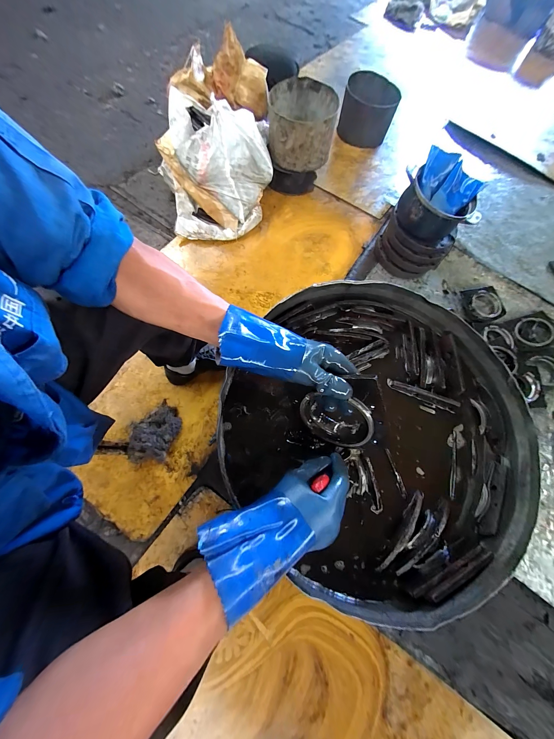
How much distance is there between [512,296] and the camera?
40.83 inches

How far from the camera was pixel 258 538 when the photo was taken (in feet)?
0.905

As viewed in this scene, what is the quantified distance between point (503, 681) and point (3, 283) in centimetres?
122.7

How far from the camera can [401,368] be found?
0.564 m

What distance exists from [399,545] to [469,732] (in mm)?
700

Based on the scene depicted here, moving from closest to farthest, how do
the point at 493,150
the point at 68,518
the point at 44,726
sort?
the point at 44,726
the point at 68,518
the point at 493,150

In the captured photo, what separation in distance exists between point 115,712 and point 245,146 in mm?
1361

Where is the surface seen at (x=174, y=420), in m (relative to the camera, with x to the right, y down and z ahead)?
(-0.323, 0.161, 0.801)

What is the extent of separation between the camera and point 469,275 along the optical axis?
1086 millimetres

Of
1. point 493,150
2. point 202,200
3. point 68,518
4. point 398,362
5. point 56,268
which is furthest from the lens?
point 493,150

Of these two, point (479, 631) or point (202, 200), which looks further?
point (202, 200)

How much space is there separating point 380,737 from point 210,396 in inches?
37.52

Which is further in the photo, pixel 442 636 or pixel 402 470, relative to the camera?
pixel 442 636

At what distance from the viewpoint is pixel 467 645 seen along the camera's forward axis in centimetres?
64.8

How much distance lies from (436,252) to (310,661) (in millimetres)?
1327

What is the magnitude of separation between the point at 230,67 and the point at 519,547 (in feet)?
5.101

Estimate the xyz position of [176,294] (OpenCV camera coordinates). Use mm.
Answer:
(-132, -98, 332)

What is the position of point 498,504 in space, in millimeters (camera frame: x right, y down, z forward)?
(398, 243, 457)

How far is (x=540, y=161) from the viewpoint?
56.10 inches

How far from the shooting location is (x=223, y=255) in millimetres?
1056

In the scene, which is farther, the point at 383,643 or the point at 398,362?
the point at 383,643

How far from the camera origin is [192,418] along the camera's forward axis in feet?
2.712

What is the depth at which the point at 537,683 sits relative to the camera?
2.088 feet
